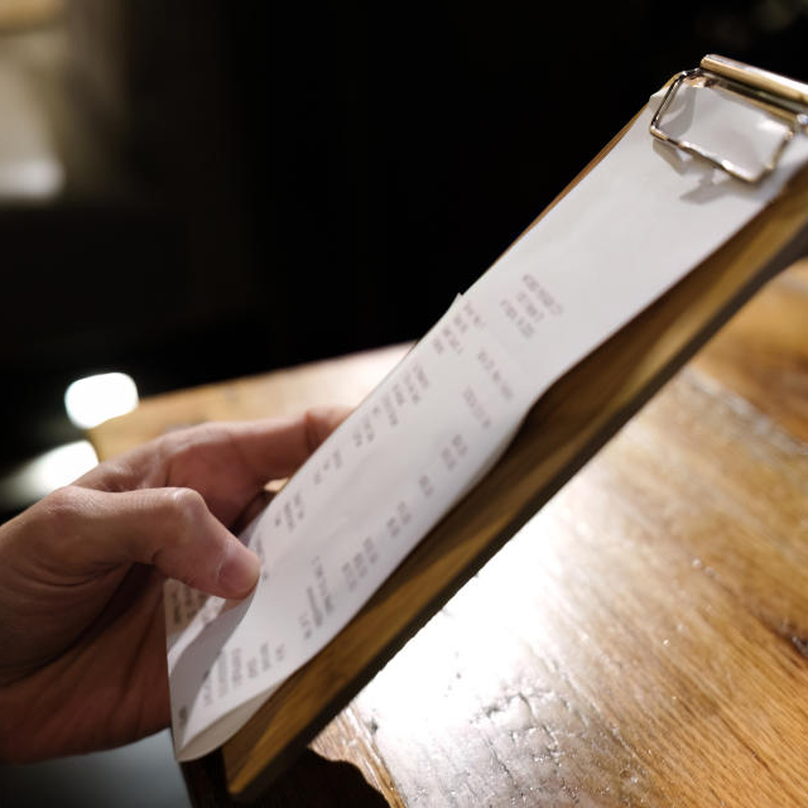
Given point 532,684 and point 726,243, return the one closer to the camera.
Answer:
Point 726,243
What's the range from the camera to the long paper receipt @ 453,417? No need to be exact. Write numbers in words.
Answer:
Thirteen inches
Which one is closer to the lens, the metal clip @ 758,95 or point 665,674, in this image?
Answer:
The metal clip @ 758,95
